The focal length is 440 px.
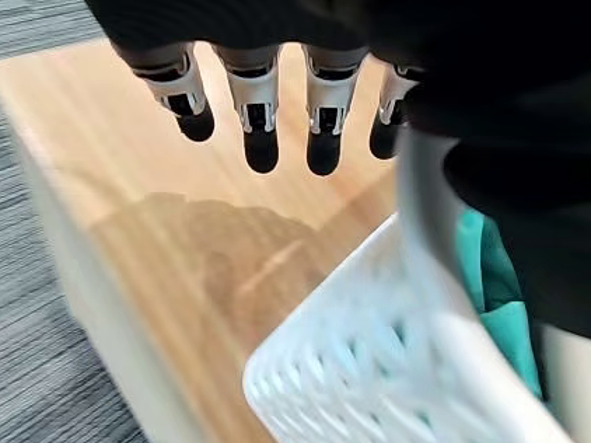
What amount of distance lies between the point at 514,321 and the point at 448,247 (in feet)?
0.080

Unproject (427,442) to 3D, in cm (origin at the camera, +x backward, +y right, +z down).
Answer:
(-10.1, 3.1, 5.1)

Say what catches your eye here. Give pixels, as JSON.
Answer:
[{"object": "white lattice", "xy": [415, 418]}]

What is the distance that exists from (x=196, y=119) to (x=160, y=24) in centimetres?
7.3

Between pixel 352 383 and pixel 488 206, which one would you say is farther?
pixel 352 383

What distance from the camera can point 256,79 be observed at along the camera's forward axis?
0.134 metres

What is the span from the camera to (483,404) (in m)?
0.078

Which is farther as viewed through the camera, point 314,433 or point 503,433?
point 314,433

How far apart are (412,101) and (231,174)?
187mm

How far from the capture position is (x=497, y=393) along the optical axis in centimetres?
7.6

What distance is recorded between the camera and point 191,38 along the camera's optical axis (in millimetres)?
86

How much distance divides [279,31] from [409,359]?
0.234 ft

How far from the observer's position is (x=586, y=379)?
69 mm

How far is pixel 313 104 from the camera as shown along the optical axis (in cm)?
14.9

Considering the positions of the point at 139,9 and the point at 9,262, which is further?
the point at 9,262

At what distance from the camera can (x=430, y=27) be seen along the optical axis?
56 millimetres

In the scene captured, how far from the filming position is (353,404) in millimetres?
125

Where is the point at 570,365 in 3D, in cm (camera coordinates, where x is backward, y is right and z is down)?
(-7.0, 4.5, 2.3)
